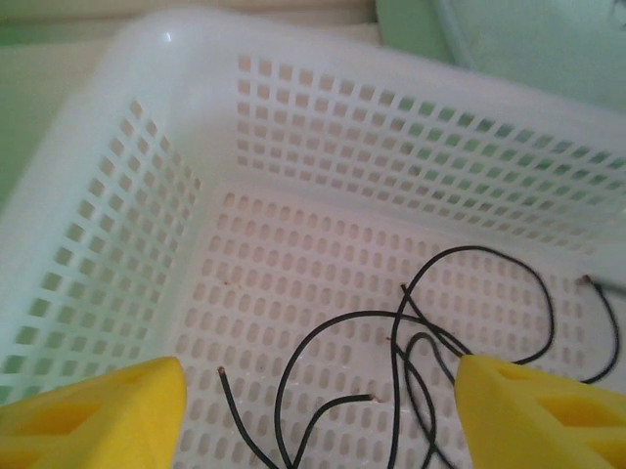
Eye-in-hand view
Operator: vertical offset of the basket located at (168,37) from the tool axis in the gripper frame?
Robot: Up 77 mm.
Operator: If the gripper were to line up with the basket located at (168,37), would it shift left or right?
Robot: Left.
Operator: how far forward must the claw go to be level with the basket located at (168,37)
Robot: 122 mm.
